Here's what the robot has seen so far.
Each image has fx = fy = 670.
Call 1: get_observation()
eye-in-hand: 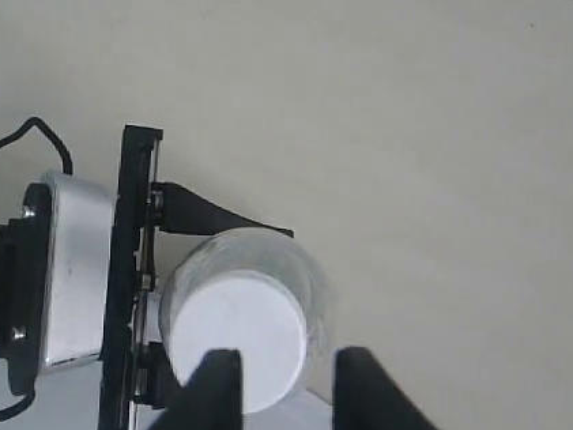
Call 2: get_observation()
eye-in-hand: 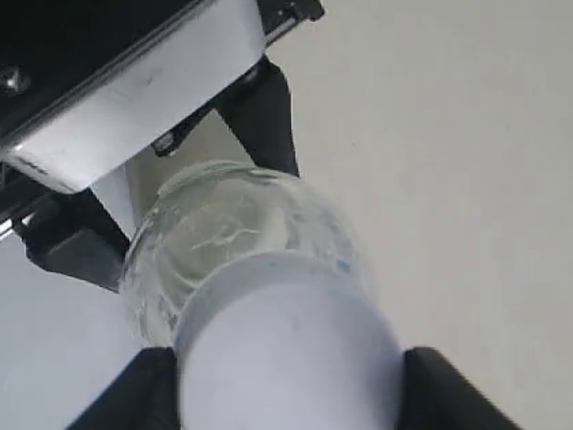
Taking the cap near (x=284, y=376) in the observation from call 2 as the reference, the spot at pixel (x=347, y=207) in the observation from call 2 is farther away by 26 cm.
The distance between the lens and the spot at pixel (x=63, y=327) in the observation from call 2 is 32 cm.
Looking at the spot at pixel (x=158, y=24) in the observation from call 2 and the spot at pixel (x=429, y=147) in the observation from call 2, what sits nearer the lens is the spot at pixel (x=158, y=24) in the observation from call 2.
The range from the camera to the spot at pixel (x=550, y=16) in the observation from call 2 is 41 cm.
